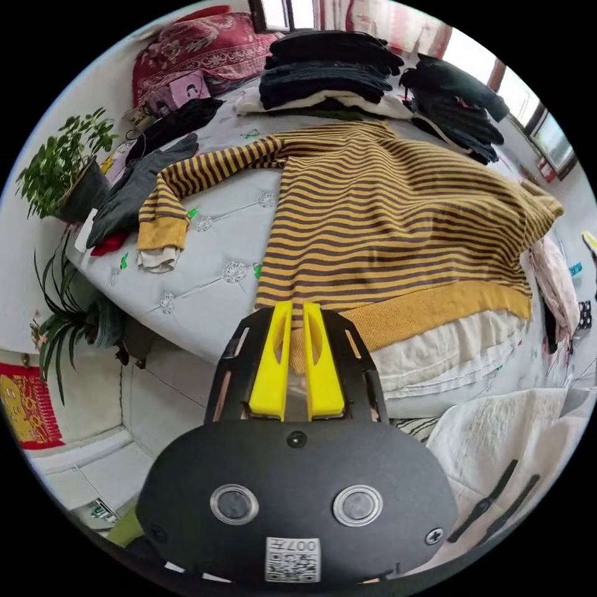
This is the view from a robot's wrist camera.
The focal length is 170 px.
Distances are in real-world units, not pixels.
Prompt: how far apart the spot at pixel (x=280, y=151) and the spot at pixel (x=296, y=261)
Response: 24.7 centimetres

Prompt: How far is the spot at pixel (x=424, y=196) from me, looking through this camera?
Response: 25.7 centimetres

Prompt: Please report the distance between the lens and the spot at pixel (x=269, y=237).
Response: 24.9 centimetres

